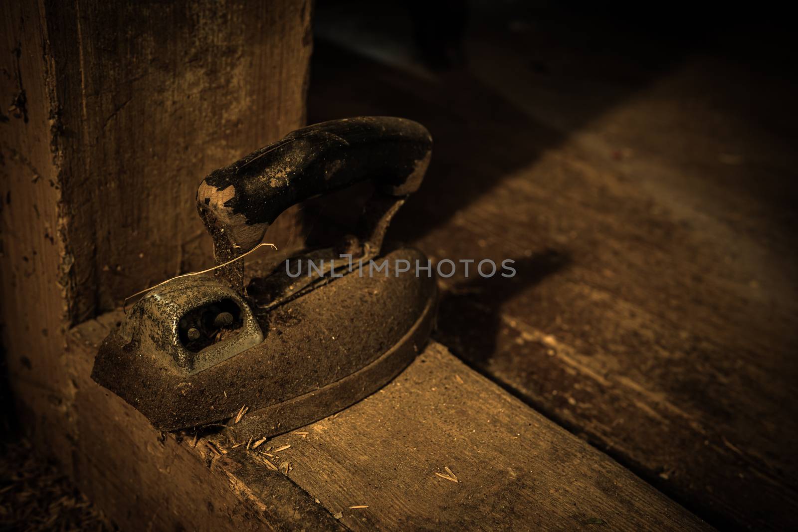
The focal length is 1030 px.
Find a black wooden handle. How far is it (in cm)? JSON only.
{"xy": [312, 172], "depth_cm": 43.4}
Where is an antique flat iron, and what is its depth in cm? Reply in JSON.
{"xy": [288, 305], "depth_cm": 45.6}
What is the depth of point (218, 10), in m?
0.48
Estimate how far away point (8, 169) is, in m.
0.48
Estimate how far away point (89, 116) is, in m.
0.45
